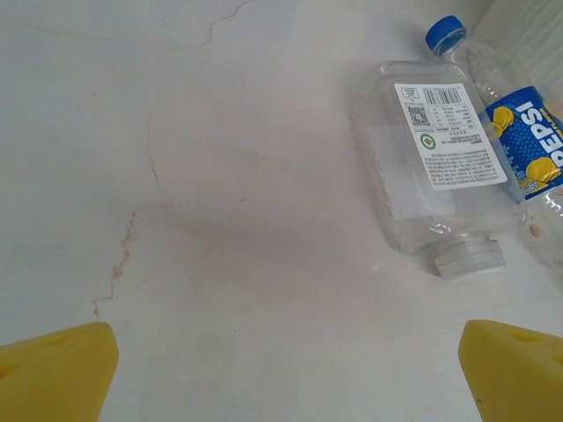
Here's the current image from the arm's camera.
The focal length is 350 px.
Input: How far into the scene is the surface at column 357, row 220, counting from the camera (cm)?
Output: ~25.5cm
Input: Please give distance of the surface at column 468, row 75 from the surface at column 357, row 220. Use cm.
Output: ~15.8cm
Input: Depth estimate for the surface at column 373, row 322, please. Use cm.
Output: ~22.8cm
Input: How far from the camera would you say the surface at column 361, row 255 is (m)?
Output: ~0.245m
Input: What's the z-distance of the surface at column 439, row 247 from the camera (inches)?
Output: ~9.3in
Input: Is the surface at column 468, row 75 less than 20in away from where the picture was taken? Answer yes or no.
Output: Yes
